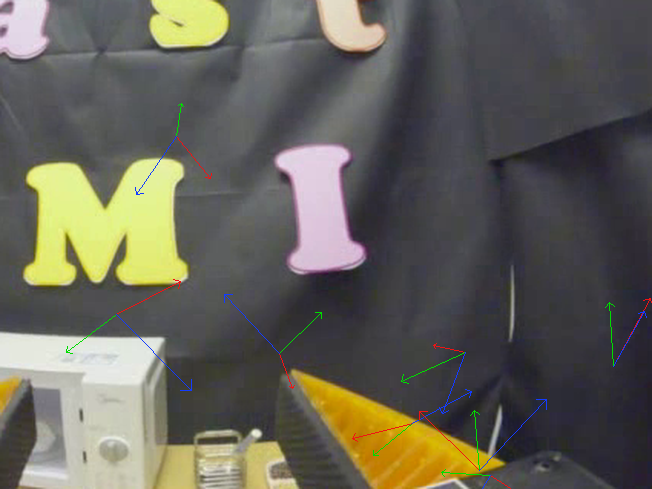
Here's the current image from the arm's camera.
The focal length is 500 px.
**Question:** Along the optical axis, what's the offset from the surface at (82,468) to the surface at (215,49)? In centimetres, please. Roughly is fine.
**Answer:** 45 cm

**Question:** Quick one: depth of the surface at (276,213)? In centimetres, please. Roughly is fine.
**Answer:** 100 cm

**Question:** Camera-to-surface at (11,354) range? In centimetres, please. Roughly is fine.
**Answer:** 62 cm

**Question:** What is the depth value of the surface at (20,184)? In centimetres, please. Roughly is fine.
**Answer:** 87 cm

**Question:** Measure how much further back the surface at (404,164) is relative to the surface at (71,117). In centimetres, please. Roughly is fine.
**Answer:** 19 cm

